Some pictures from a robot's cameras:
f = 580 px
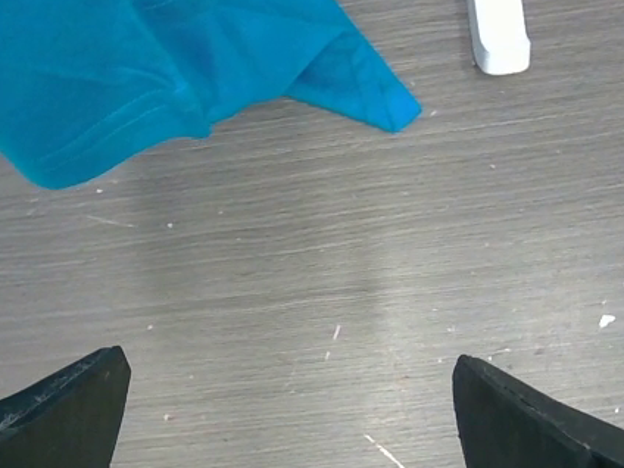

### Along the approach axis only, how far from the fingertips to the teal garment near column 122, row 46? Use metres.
0.067 m

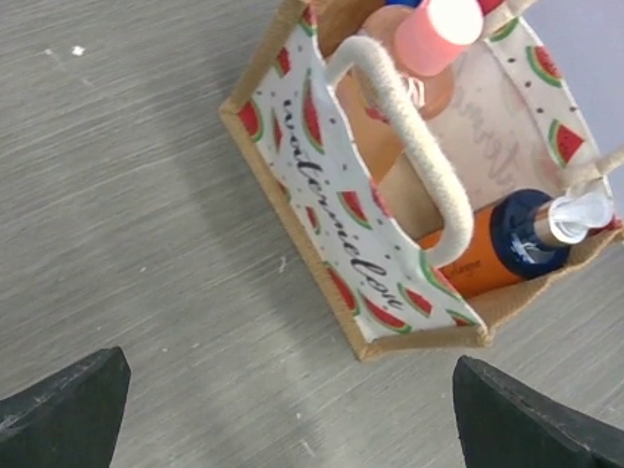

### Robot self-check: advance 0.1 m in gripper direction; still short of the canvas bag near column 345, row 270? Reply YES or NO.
YES

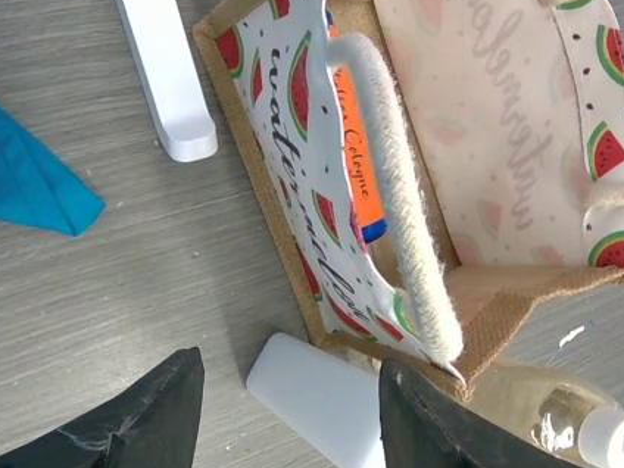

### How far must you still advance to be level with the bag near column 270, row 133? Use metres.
0.183 m

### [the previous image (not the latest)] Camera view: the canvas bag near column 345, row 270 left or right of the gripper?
right

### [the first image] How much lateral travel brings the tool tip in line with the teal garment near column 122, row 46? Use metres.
left: 0.045 m

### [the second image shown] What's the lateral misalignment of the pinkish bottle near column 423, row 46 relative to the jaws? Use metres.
right: 0.060 m

